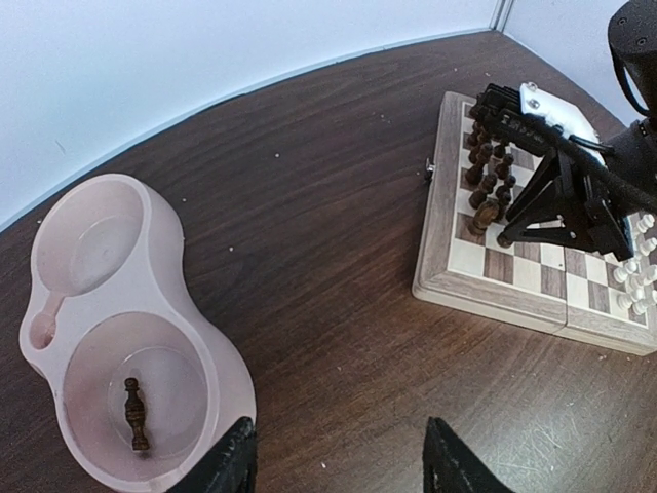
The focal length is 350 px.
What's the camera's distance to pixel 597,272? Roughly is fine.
0.28m
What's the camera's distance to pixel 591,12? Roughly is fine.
0.44m
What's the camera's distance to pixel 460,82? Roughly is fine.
0.46m
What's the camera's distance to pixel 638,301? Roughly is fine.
0.26m
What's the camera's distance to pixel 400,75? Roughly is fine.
0.46m
